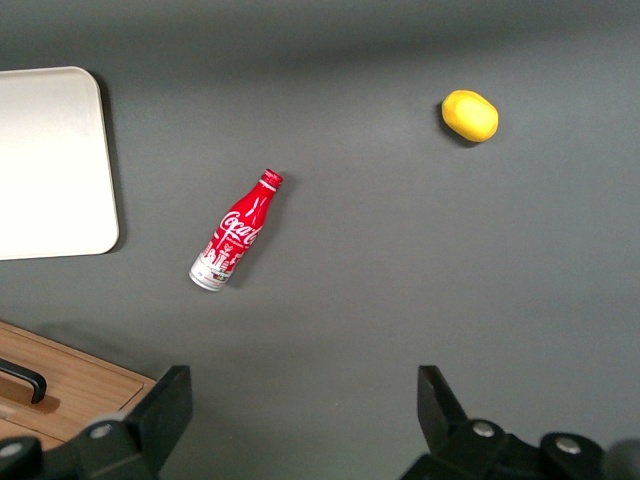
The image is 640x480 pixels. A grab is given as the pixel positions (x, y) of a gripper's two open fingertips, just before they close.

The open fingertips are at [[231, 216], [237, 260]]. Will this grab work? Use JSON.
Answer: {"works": false, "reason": "too_narrow"}

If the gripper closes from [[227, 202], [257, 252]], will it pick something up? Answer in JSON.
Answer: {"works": true}

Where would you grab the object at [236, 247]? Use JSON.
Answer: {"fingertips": [[219, 216], [260, 244]]}

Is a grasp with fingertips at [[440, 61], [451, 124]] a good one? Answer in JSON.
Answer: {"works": false, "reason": "finger_hits_object"}

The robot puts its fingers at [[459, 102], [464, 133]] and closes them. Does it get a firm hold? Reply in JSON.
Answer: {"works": false, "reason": "too_narrow"}

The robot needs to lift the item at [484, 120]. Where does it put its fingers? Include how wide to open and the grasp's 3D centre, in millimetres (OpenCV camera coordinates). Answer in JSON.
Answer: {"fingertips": [[449, 138], [485, 96]], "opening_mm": 75, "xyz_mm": [200, -172, 536]}

